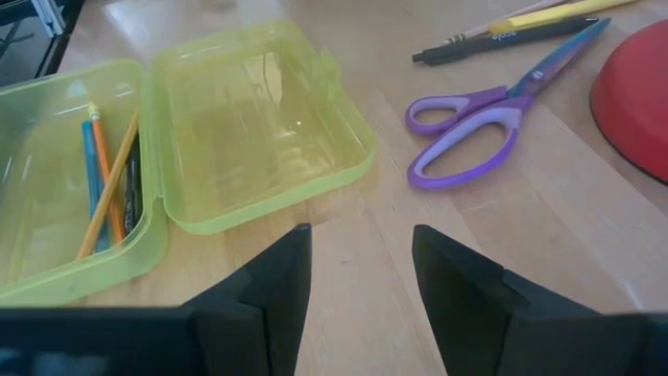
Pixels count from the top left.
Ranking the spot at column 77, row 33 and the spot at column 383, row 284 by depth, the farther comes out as the spot at column 77, row 33.
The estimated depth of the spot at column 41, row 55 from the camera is 43.6 centimetres.
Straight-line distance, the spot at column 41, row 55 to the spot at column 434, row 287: 57.2 centimetres.
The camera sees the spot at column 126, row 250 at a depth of 18.7 centimetres.
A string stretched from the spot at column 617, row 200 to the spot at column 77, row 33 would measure 64.3 centimetres.
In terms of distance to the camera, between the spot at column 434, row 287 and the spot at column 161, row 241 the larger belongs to the spot at column 161, row 241.
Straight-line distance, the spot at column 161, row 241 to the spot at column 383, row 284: 14.1 centimetres.
